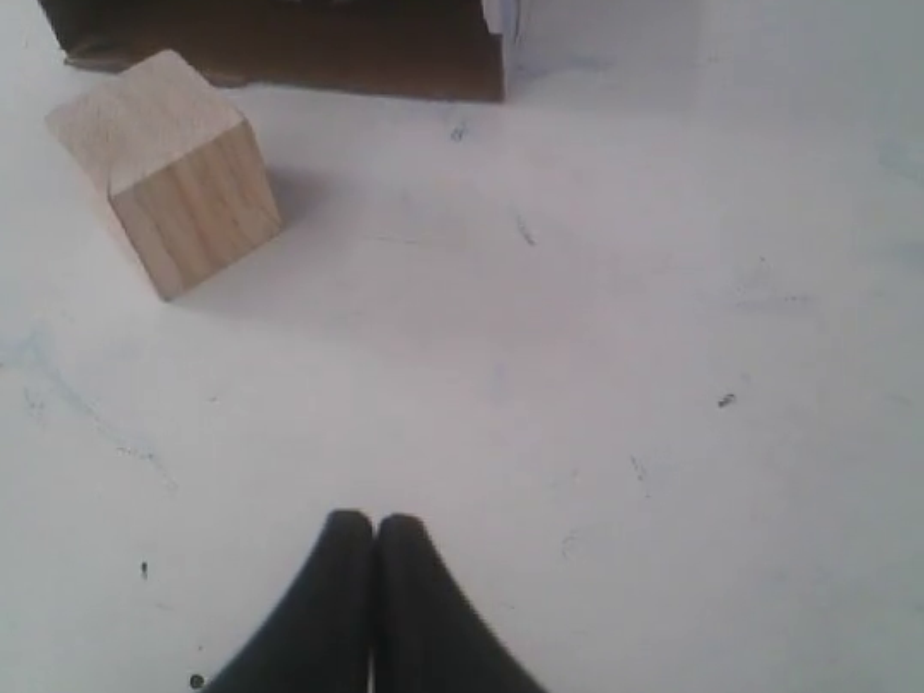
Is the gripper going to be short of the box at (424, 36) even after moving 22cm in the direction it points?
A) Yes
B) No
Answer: A
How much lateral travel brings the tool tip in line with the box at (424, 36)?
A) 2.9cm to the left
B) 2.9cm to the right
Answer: B
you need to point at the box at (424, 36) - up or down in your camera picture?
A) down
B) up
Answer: B
